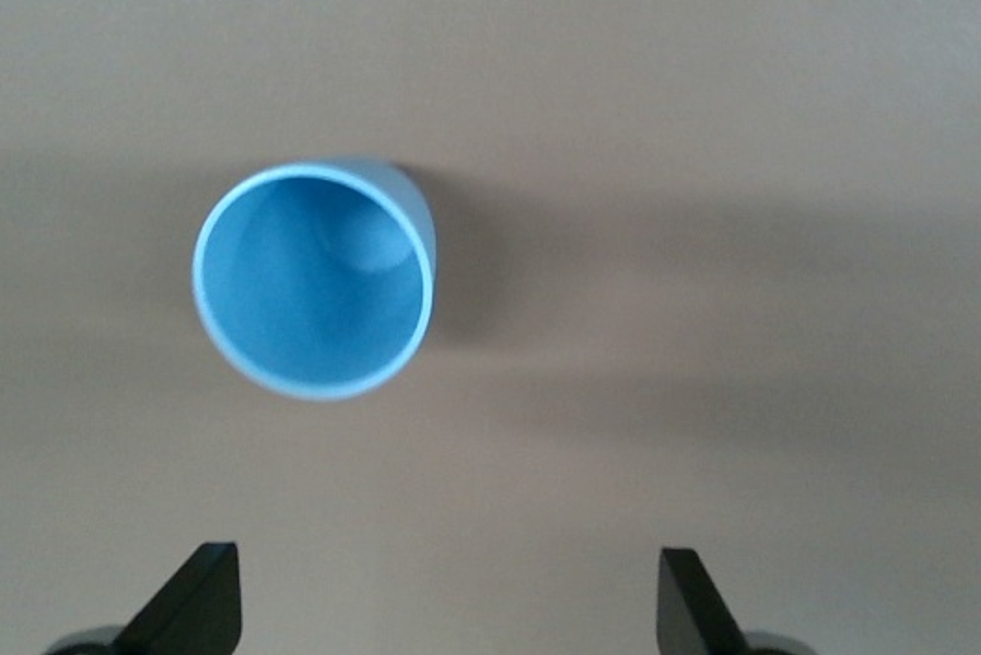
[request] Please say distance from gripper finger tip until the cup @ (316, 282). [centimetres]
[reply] roughly 18.2 centimetres
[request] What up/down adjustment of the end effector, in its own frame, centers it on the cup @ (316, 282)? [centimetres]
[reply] up: 5.0 centimetres
